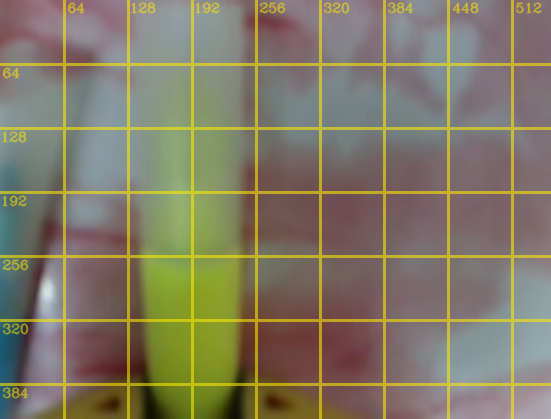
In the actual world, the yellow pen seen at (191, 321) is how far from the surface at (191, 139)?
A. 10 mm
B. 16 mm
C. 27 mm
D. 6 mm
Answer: C. 27 mm
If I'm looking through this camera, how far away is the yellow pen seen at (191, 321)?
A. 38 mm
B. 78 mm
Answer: B. 78 mm
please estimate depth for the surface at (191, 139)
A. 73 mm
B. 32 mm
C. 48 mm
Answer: A. 73 mm
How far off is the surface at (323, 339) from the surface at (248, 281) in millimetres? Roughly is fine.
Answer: 20 mm
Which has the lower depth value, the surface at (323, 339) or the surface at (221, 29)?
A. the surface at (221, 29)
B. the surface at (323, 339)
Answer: A. the surface at (221, 29)
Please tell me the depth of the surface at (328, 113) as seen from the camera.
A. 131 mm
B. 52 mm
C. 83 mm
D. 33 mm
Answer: C. 83 mm
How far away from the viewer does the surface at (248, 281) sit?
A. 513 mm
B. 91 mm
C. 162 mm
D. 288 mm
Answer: B. 91 mm
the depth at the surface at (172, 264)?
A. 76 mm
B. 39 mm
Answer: A. 76 mm
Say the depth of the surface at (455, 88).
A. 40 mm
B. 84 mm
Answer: B. 84 mm
